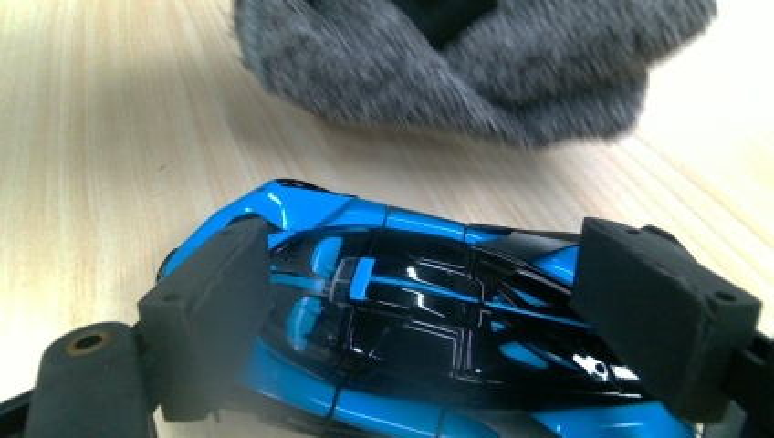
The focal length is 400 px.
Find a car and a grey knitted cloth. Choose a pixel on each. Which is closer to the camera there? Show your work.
Car: pixel (426, 342), depth ≈ 8.6 cm
Grey knitted cloth: pixel (535, 81), depth ≈ 12.4 cm
Compare the depths: 8.6 < 12.4
Closer to the camera: car
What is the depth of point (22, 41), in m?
0.21
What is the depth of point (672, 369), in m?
0.07
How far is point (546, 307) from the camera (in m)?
0.09
